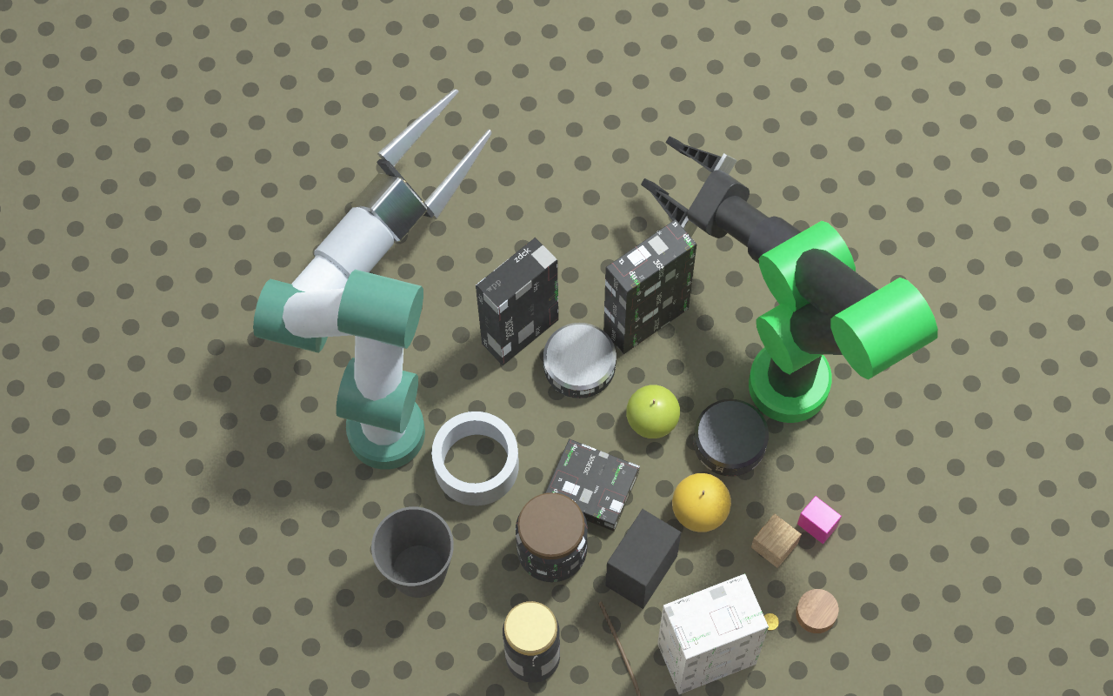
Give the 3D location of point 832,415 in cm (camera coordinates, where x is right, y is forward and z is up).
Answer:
(32.2, 243.5, -7.9)

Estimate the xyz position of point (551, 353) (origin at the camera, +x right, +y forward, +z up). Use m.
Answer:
(-0.006, 2.429, -0.007)

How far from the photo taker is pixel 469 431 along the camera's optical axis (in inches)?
95.11

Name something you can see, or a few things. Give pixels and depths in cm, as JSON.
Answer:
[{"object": "jar", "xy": [551, 537], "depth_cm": 227.9}, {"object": "can", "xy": [730, 438], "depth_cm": 238.8}]

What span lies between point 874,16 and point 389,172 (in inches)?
26.50

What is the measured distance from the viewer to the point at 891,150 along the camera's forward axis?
8.414 feet

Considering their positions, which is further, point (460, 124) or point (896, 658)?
point (460, 124)

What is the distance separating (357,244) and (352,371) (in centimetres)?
16.5

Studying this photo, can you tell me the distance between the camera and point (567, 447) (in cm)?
239.5

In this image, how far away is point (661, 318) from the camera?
2.448 meters

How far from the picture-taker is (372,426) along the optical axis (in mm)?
2334

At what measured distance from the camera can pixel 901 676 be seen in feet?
7.603

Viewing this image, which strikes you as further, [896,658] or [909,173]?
[909,173]

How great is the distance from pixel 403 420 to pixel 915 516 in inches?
23.50

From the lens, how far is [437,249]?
2519 millimetres

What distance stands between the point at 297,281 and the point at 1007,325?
0.837 meters

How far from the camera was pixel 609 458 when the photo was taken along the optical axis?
94.07 inches
